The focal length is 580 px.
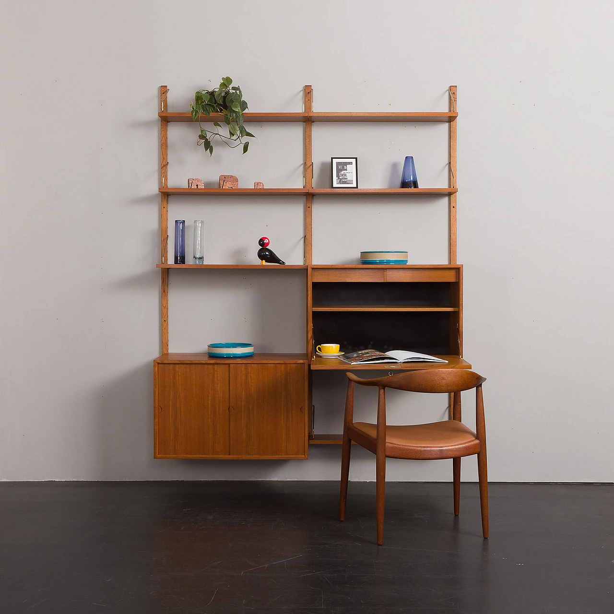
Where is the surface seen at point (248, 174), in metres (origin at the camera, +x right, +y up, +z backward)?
(-0.38, 0.85, -3.70)

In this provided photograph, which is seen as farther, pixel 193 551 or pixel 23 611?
pixel 193 551

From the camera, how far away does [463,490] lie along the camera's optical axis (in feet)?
11.6

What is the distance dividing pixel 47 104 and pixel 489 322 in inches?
125

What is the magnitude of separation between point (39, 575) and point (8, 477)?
1.55 metres

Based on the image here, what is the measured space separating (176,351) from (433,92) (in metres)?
2.35

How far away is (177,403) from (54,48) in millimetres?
2393

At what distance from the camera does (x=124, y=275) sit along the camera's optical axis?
3744mm

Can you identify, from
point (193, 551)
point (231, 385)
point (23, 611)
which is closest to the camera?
point (23, 611)

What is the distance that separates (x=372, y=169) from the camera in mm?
3699

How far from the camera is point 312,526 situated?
2936 millimetres

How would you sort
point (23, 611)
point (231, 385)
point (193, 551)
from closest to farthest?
point (23, 611), point (193, 551), point (231, 385)

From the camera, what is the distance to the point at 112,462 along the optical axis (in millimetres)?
3744

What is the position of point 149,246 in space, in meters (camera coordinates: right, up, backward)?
(-1.02, 0.39, -3.74)

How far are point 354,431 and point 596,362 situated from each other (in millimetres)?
1824

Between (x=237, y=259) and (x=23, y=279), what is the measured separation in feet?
4.60

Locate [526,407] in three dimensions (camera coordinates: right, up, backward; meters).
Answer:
(1.42, -0.65, -3.72)

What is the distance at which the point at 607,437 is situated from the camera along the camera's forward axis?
3.70 m

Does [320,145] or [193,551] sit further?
[320,145]

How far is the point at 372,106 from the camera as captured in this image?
3664 mm

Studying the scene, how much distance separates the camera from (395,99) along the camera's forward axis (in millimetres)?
3668

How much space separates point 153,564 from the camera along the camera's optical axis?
8.23 feet

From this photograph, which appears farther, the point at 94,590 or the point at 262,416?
the point at 262,416
